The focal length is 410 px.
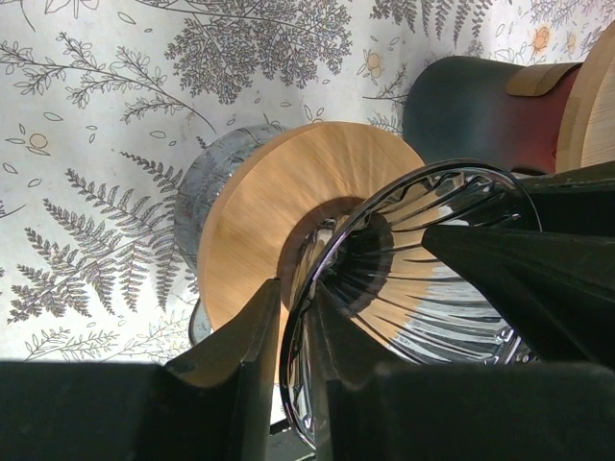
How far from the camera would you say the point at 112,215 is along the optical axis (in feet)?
0.76

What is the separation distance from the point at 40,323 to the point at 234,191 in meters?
0.16

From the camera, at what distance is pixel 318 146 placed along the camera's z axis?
0.16 m

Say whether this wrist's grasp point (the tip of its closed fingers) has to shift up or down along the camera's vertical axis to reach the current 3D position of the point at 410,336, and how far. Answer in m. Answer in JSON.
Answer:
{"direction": "down", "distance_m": 0.031}

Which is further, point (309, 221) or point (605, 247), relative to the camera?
point (309, 221)

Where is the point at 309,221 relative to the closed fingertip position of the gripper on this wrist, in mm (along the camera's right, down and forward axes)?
(6, -24, 17)

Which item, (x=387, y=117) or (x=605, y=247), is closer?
(x=605, y=247)

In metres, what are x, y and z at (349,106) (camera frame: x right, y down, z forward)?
(0.029, -0.086, 0.286)

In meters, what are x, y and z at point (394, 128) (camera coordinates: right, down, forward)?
(0.065, -0.077, 0.311)

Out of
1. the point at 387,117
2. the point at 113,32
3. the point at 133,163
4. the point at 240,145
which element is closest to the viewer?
the point at 113,32

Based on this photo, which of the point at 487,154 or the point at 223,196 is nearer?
the point at 223,196

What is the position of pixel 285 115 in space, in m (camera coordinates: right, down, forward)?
(-0.014, -0.074, 0.266)

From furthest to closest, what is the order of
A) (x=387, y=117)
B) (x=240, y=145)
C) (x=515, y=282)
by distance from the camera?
(x=387, y=117) > (x=240, y=145) > (x=515, y=282)

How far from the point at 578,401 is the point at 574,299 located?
0.328 feet

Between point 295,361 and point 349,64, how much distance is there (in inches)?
8.44

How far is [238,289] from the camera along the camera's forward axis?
161 millimetres

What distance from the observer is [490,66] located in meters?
0.27

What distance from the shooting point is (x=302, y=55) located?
0.26m

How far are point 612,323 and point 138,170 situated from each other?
0.22 m

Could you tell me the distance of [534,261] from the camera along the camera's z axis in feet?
0.39

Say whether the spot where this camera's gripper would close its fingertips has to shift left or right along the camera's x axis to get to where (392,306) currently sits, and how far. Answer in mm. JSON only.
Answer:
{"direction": "right", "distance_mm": 45}

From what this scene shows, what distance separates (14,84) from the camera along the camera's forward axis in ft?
0.64

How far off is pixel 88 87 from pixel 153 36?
0.04 metres

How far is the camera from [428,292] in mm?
192

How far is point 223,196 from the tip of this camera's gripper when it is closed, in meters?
0.04

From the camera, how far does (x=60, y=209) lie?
0.712ft

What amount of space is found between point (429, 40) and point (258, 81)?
0.14 m
